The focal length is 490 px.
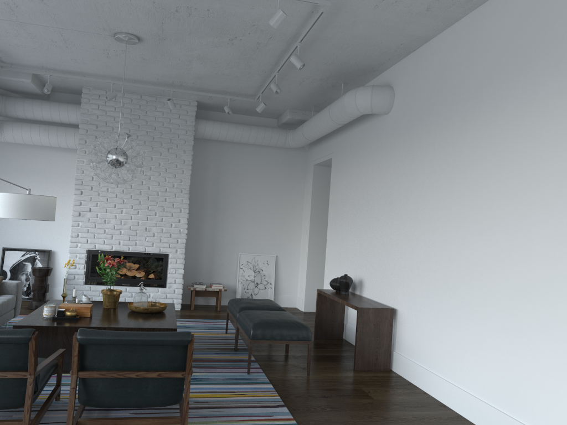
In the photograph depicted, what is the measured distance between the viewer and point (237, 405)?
3.62 m

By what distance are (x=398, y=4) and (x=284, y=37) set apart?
4.14ft

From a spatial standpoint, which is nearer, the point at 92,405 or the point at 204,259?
the point at 92,405

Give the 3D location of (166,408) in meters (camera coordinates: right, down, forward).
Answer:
(-0.82, 1.38, 3.46)

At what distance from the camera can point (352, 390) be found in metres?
4.18

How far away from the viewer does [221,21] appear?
4.59 meters

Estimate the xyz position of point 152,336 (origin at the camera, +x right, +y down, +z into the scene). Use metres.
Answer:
(-0.74, 0.70, 2.76)

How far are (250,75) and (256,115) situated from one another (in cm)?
215

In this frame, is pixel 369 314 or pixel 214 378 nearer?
pixel 214 378

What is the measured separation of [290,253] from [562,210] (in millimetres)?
5789

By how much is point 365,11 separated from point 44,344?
3.86 m

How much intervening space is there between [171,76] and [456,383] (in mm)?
4911

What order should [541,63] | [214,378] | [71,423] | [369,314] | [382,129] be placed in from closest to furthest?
[71,423] → [541,63] → [214,378] → [369,314] → [382,129]

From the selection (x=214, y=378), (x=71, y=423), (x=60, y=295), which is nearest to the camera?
(x=71, y=423)

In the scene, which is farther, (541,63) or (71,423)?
(541,63)

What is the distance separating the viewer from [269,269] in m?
8.35

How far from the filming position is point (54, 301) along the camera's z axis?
17.1 ft

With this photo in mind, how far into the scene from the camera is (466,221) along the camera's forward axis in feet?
12.8

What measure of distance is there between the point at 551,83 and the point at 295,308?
600 cm

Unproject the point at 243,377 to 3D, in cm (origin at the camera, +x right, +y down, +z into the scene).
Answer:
(-35, 145, 429)

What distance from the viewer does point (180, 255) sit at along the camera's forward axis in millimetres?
7470

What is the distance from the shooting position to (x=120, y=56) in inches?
227

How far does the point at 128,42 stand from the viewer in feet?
17.0
